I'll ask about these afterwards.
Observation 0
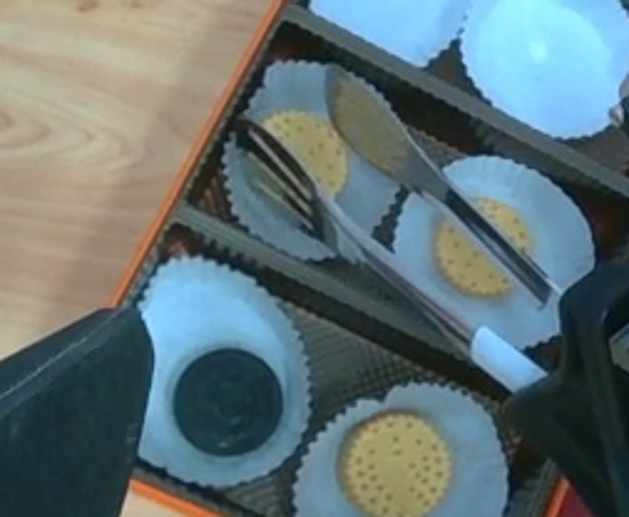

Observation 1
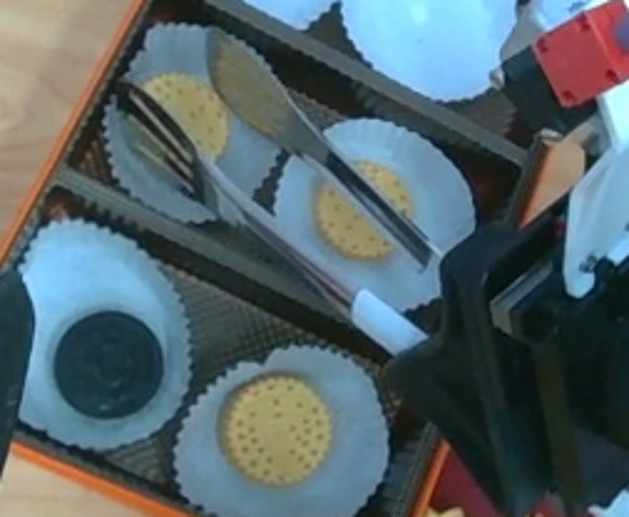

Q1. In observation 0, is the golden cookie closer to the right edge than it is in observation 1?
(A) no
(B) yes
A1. B

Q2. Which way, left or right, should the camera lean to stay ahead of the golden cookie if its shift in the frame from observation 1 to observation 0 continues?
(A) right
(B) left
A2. A

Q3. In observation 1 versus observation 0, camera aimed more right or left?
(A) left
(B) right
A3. B

